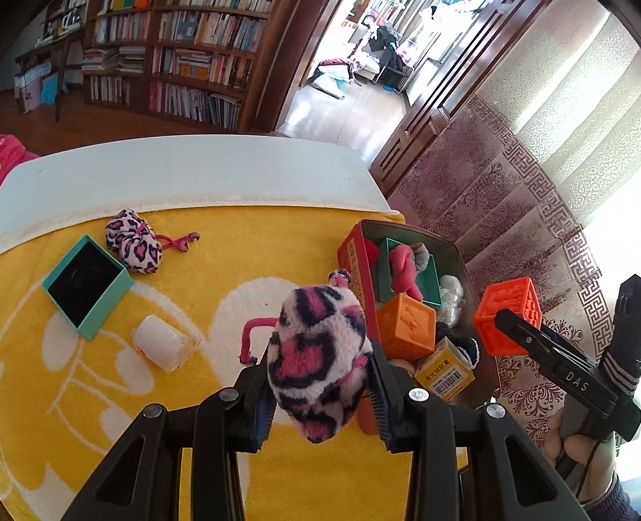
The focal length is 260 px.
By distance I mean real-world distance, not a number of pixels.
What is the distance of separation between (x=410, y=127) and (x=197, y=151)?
123.4cm

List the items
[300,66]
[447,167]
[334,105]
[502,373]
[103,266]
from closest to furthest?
1. [103,266]
2. [502,373]
3. [447,167]
4. [300,66]
5. [334,105]

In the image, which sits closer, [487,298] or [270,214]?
[487,298]

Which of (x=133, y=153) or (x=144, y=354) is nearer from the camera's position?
(x=144, y=354)

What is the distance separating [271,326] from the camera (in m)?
0.256

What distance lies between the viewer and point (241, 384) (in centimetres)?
8.0

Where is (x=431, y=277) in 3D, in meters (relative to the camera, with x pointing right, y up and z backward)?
(0.159, -0.022, -0.349)

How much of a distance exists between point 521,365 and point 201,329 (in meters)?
0.582

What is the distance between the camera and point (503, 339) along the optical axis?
180mm

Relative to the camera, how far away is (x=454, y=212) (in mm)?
554

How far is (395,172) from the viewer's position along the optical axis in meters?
1.262

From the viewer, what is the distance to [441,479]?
39 mm

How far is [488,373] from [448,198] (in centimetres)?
61.3

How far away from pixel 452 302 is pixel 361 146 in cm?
201.5

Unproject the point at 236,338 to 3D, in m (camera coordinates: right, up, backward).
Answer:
(-0.083, -0.075, -0.238)

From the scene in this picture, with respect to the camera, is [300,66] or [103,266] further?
[300,66]

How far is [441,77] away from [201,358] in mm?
1503

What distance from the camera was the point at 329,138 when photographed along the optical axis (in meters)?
1.935

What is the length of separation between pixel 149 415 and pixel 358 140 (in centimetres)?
236.3

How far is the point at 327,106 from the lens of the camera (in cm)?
232.6

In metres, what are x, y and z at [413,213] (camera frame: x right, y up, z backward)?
(0.322, 0.165, -0.858)

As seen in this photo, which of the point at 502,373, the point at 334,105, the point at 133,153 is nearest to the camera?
the point at 133,153

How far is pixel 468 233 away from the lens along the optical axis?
0.485m
